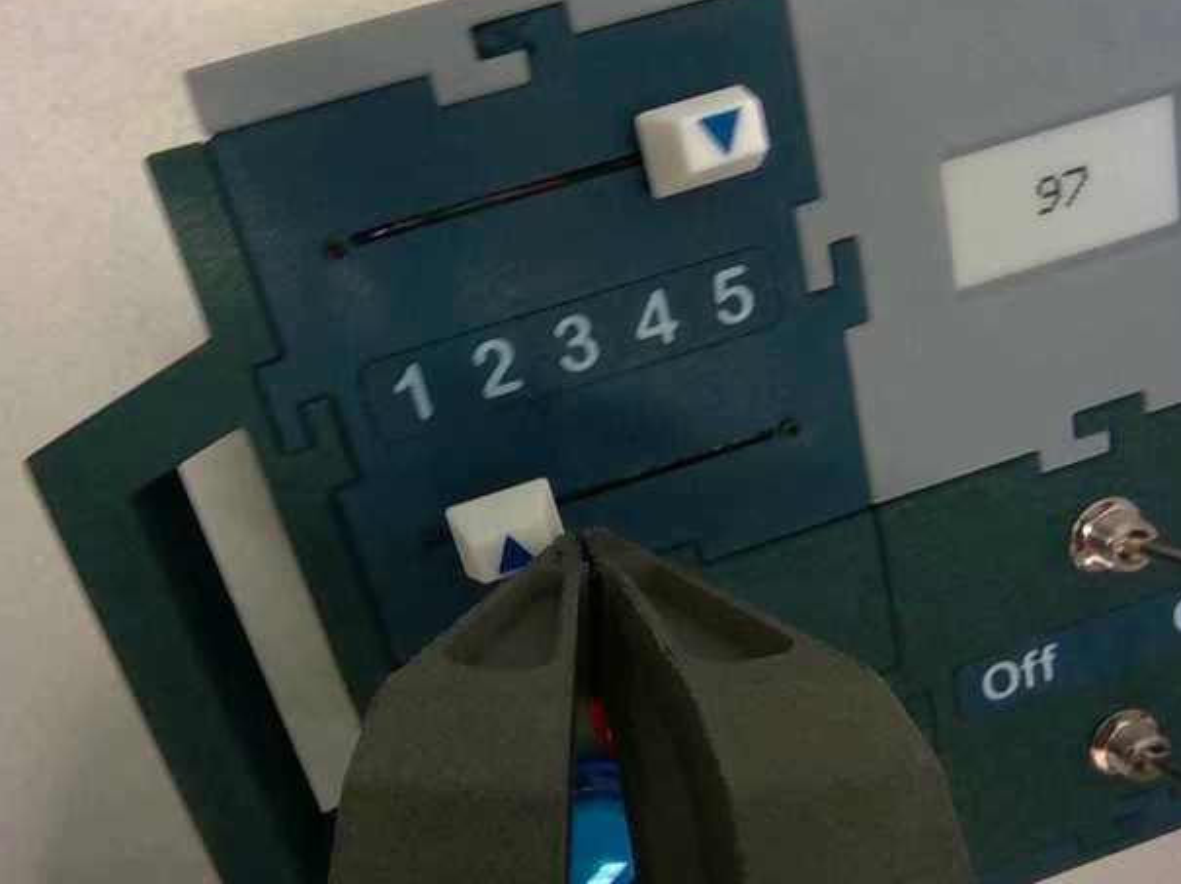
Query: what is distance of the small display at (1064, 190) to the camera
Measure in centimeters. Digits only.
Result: 15.7
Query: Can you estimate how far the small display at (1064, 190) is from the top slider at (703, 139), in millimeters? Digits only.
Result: 79
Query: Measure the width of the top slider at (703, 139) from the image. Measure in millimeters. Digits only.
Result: 13
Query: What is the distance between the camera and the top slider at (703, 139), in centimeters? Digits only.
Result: 12.8
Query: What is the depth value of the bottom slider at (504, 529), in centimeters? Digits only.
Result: 14.6
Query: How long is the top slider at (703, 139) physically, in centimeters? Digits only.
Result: 1.9
